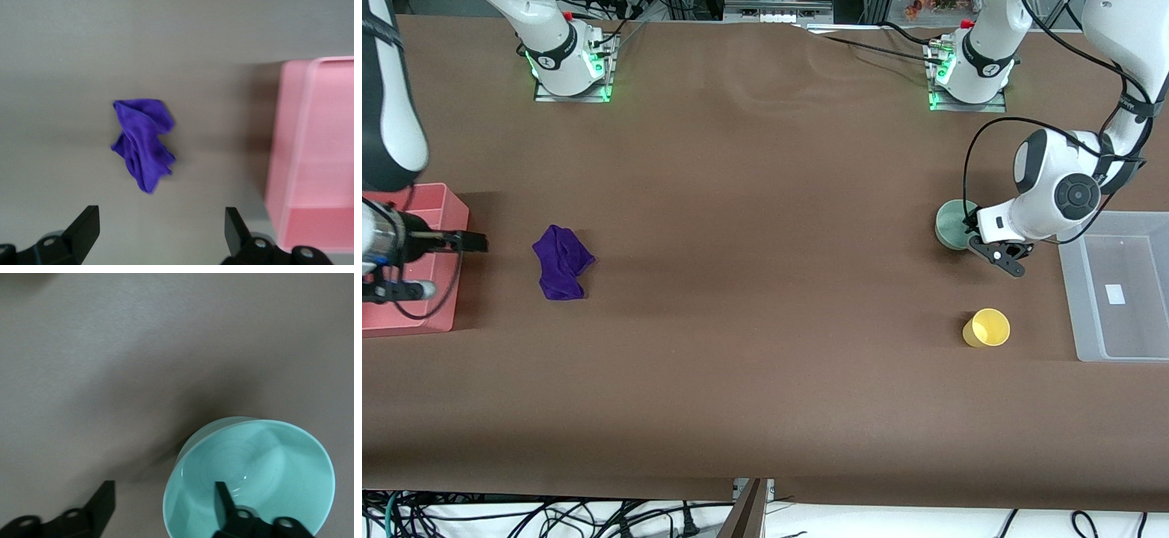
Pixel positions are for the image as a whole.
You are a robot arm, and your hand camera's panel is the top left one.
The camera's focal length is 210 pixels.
The sideways correction needed to align the end effector with the cloth @ <142, 141> is 1.8 in to the left.
To be level with the cloth @ <142, 141>, the gripper must still advance 7.3 in.
